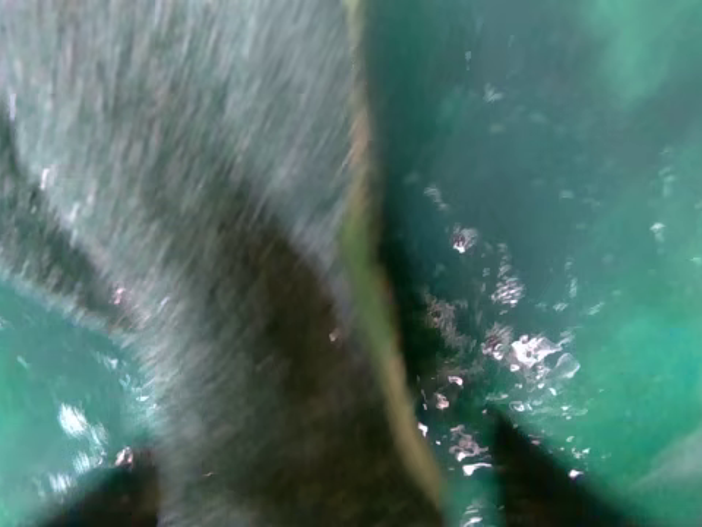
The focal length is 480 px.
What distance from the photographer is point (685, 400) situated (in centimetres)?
10.2

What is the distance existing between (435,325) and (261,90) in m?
0.05

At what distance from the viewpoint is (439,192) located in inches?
3.21

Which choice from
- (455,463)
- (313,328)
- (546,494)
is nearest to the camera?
(546,494)

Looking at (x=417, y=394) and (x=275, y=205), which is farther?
(x=417, y=394)

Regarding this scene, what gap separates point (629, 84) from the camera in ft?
0.26

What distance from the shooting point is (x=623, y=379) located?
0.10 metres

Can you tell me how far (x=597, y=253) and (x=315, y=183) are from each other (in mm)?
54

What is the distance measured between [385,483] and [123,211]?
0.232ft

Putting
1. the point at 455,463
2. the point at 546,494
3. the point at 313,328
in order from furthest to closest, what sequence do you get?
the point at 455,463, the point at 313,328, the point at 546,494

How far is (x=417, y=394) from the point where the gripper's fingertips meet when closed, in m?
0.02

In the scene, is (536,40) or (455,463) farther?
(455,463)

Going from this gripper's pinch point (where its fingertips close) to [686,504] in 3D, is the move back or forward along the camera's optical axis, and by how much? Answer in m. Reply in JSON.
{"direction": "forward", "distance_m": 0.018}

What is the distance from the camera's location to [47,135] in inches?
2.69

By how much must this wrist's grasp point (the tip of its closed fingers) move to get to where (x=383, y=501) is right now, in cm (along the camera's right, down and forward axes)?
(0.9, 1.4, 0.1)

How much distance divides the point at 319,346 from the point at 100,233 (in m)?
0.04

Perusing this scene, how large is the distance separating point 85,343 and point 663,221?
10.8 cm

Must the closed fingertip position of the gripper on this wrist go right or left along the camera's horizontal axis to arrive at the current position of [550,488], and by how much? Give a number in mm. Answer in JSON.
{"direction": "right", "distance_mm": 29}

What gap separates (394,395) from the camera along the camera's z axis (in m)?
0.09

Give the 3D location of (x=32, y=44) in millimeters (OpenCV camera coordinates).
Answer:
(-44, -30, 64)

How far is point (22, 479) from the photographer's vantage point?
0.10 metres

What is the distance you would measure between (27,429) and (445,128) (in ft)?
0.32

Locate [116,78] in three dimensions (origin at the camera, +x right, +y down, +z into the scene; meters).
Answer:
(-0.033, -0.026, 0.067)

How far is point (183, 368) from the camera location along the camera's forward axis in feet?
0.27

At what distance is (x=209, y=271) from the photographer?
0.253 feet

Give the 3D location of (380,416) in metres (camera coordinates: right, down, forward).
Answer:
(0.006, 0.029, 0.091)
